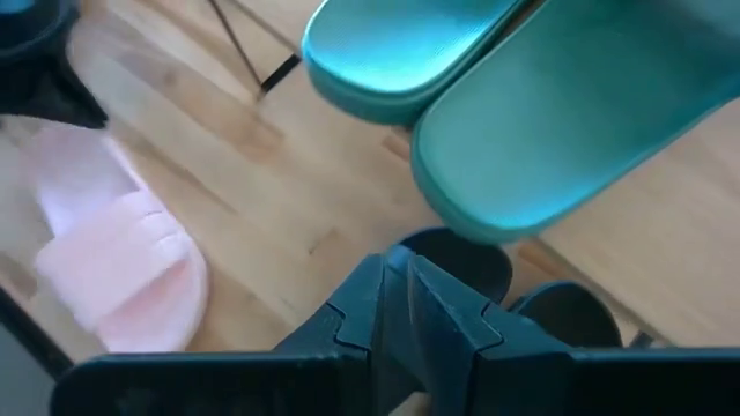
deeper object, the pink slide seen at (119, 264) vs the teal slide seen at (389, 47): the pink slide
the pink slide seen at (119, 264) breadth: 124 mm
